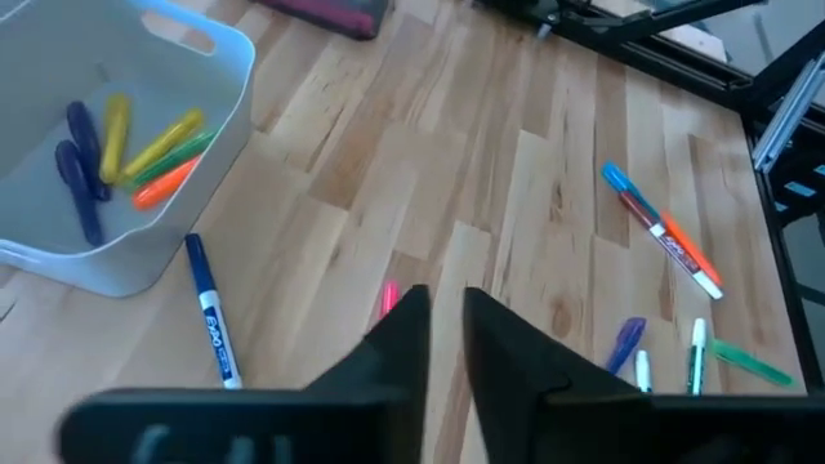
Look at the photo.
**To aim at the yellow marker seen at (x=178, y=130), where should the TCP go, across and up or down in cm?**
left 19.9, up 2.2

**To center the gripper on the blue marker seen at (x=204, y=284), go left or right?**
left

**Where is the blue highlighter seen at (x=67, y=155) vertically relative to where my hand is pointing, in the wrist camera image in cm?**
up 0.9

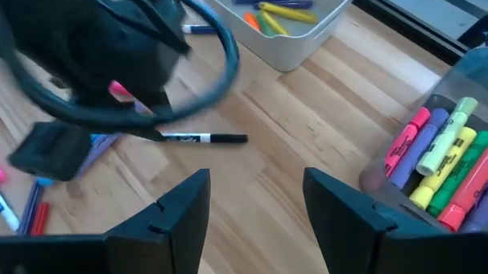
**To aim at the red marker seen at (x=451, y=218), where should the TCP go, across and up or down in cm?**
right 20.3, down 11.2

**To center the gripper on the pink highlighter seen at (x=399, y=146), go left or right?**
right

